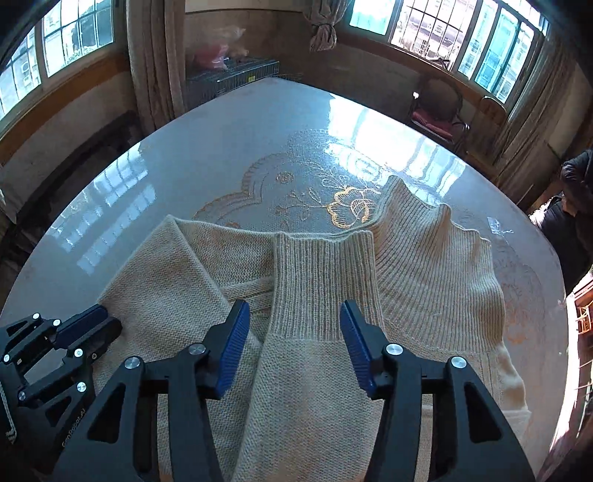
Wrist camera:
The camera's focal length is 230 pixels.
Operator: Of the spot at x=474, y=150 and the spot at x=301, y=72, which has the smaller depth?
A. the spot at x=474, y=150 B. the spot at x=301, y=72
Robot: A
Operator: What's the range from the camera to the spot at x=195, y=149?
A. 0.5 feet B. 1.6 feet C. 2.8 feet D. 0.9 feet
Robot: D
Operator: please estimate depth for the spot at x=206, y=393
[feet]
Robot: 0.2 feet
